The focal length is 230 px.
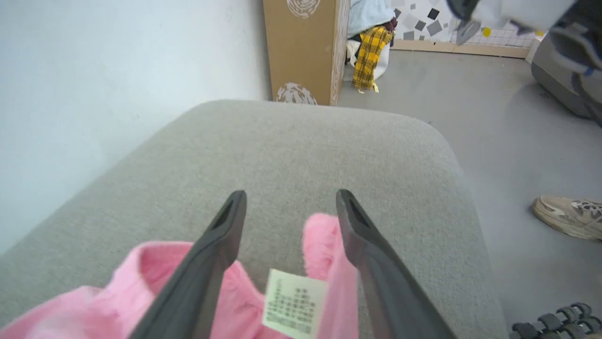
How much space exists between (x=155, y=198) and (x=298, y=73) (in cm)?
81.1

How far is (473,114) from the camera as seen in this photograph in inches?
47.62

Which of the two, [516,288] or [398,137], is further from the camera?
[516,288]

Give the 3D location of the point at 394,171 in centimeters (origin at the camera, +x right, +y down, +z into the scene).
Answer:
(12.1, 1.2, 29.6)

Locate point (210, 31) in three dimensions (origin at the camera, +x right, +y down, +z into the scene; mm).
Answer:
(-231, -345, 601)

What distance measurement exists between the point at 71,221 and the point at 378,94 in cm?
151.5

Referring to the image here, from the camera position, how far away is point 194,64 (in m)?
0.580

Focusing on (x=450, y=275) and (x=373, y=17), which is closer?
(x=450, y=275)

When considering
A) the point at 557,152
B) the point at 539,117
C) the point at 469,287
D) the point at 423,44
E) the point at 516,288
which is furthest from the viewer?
the point at 423,44

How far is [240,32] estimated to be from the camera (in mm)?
709

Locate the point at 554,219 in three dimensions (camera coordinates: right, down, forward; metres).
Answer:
(0.813, 0.180, 0.696)

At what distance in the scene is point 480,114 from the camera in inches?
47.02

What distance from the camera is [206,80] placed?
0.632m

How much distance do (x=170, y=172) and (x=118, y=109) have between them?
0.787ft

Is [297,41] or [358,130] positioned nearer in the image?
[358,130]

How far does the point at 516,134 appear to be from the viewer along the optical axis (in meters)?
1.068

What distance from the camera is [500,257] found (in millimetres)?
631

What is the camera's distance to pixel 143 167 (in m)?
0.333

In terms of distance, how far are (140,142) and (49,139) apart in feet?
0.511

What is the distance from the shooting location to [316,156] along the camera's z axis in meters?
0.325

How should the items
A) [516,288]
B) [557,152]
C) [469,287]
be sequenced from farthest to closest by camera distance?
[557,152] > [516,288] > [469,287]

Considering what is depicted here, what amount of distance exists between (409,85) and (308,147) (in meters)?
1.407

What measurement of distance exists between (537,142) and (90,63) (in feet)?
5.146
